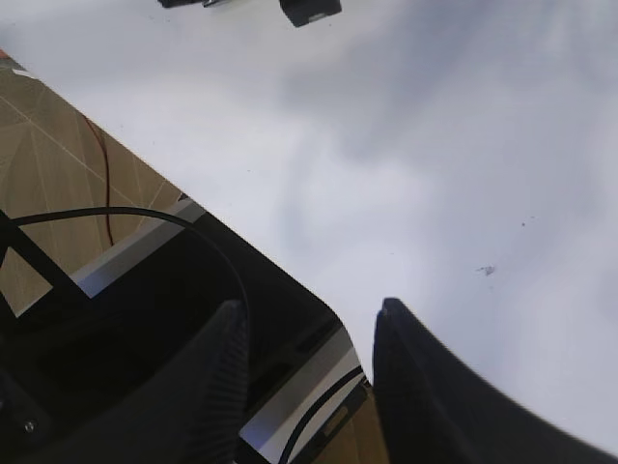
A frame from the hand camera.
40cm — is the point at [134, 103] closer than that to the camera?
yes
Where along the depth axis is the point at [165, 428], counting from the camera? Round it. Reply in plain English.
Roughly 7cm from the viewpoint.
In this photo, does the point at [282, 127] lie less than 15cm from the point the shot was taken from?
no
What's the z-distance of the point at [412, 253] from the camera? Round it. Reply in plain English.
26cm or so.
